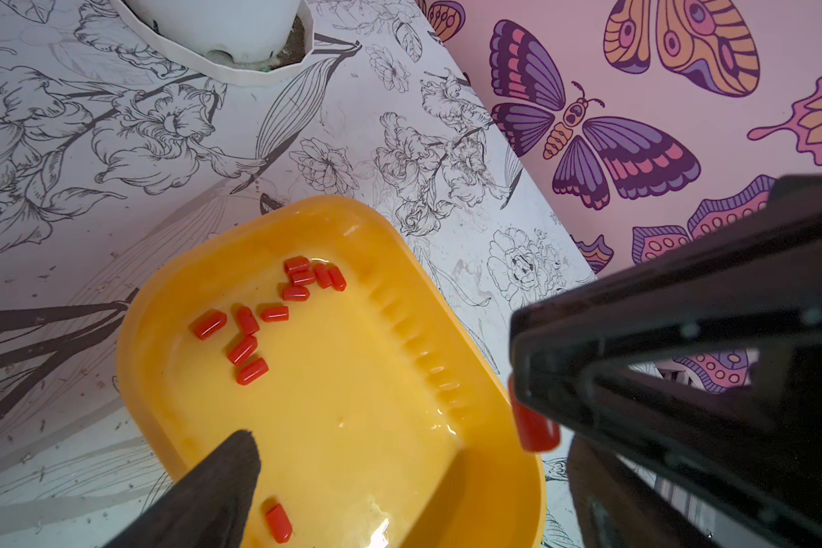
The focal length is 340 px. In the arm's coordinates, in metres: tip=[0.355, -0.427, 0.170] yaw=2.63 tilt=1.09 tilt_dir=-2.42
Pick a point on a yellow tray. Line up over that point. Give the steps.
Yellow tray: pixel (399, 472)
Spot straight below the gripper: (280, 461)
Offset right in the image: about 0.084 m
Offset up in the image: about -0.007 m
Image right, in the arm's axes = (cos(yaw), sin(yaw)) = (cos(2.63), sin(2.63)) = (-0.872, 0.490)
Image up, in the arm's axes = (-sin(yaw), cos(yaw)) = (-0.490, -0.872)
Move = offset right * image right + offset up * image up = 0.084 * (-0.872, 0.490) + (-0.007) * (-0.490, -0.872) = (-0.070, 0.047) m
Goal = tip + move = (0.355, -0.427) + (-0.070, 0.047) = (0.285, -0.380) m
Length of the move = sqrt((-0.070)^2 + 0.047^2) = 0.084 m
Lined up before the move (within 0.02 m)? 0.084 >= 0.02, so no
